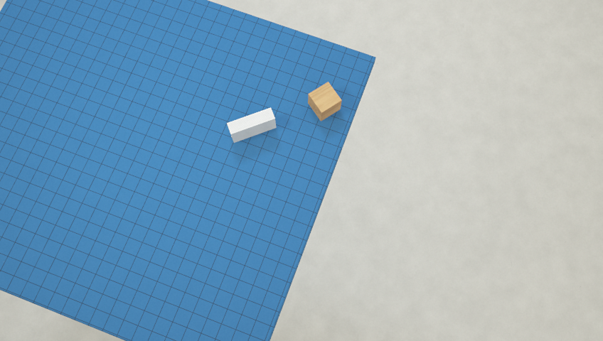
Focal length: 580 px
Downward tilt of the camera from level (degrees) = 74°
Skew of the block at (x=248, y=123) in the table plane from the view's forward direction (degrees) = 69°
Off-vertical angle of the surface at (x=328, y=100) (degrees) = 90°
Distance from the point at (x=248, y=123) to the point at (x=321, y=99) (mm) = 134 millimeters
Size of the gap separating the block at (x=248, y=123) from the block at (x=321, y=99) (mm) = 71 millimeters
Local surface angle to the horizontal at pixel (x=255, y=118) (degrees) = 0°
